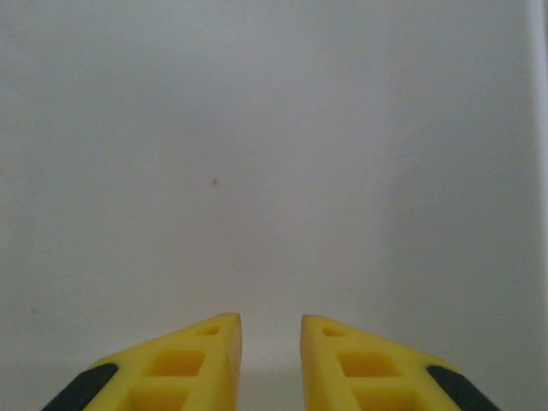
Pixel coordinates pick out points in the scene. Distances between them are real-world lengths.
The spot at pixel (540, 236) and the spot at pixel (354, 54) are 11.6 cm apart.
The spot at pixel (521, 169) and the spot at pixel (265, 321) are 13.9 cm apart.
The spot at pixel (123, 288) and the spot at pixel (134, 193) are 3.4 cm apart.
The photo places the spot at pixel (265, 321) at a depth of 12.5 cm.
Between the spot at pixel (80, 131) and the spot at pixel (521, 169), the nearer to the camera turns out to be the spot at pixel (80, 131).
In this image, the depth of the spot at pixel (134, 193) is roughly 12.2 cm.
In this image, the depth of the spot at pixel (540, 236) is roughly 14.9 cm.
